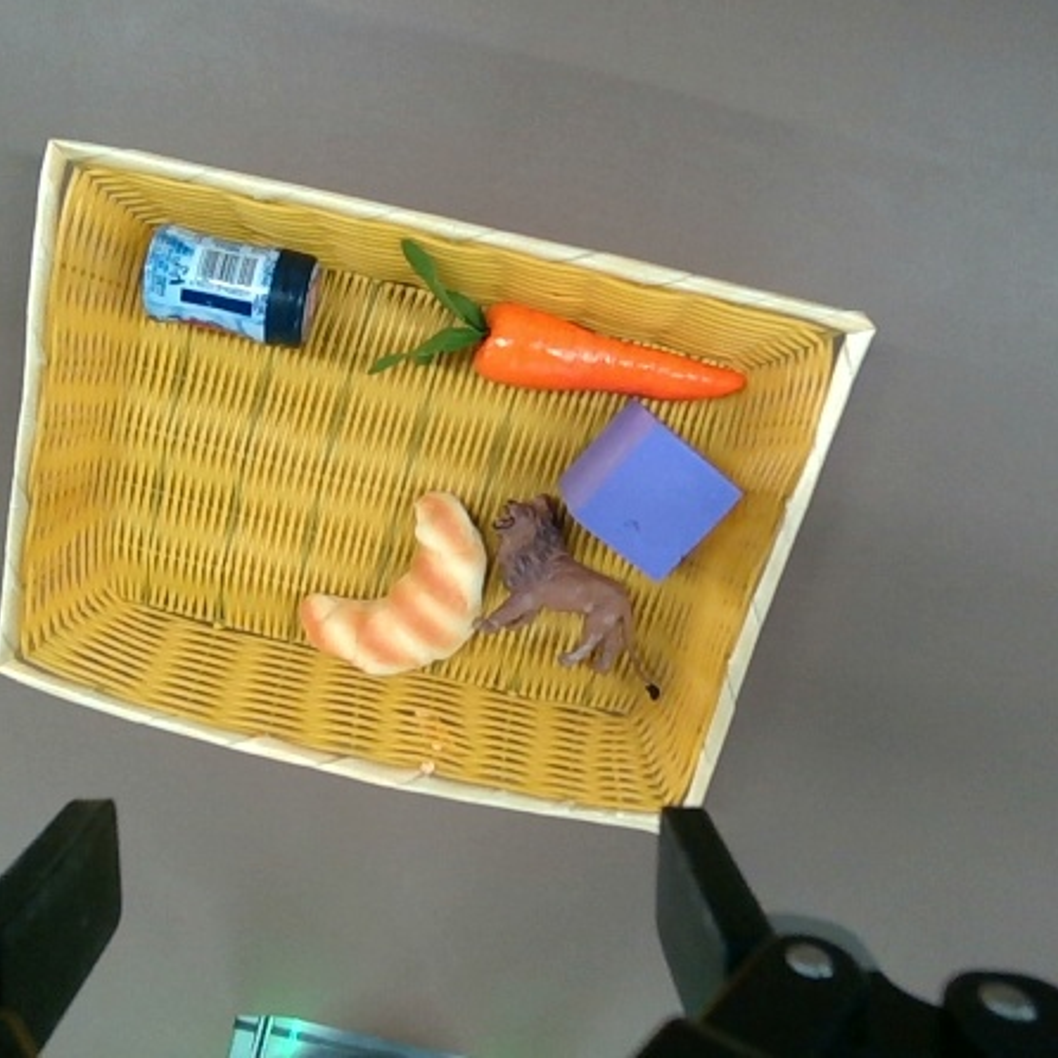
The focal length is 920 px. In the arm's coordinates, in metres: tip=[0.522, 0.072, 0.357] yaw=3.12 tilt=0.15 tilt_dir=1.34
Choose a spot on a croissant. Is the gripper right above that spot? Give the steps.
Croissant: pixel (409, 629)
Spot straight below the gripper: (452, 434)
Offset right in the picture ≈ -0.024 m
Offset up in the picture ≈ -0.102 m
Picture right, in the arm's axes = (cos(yaw), sin(yaw)) = (cos(3.12), sin(3.12)) = (-1.000, 0.022)
Picture up, in the arm's axes = (-sin(yaw), cos(yaw)) = (-0.022, -1.000)
Move = offset right * picture right + offset up * picture up = -0.024 * (-1.000, 0.022) + (-0.102) * (-0.022, -1.000) = (0.026, 0.101) m
Goal = tip + move = (0.522, 0.072) + (0.026, 0.101) = (0.548, 0.173) m
Distance to move = sqrt(0.026^2 + 0.101^2) = 0.104 m
Lined up (within 0.02 m)? 0.104 >= 0.02, so no
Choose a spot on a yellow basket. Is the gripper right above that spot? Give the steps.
Yellow basket: pixel (207, 477)
Spot straight below the gripper: (452, 434)
Offset right in the picture ≈ -0.138 m
Offset up in the picture ≈ -0.025 m
Picture right, in the arm's axes = (cos(yaw), sin(yaw)) = (cos(3.12), sin(3.12)) = (-1.000, 0.022)
Picture up, in the arm's axes = (-sin(yaw), cos(yaw)) = (-0.022, -1.000)
Move = offset right * picture right + offset up * picture up = -0.138 * (-1.000, 0.022) + (-0.025) * (-0.022, -1.000) = (0.139, 0.022) m
Goal = tip + move = (0.522, 0.072) + (0.139, 0.022) = (0.661, 0.094) m
Distance to move = sqrt(0.139^2 + 0.022^2) = 0.141 m
Lined up (within 0.02 m)? 0.141 >= 0.02, so no
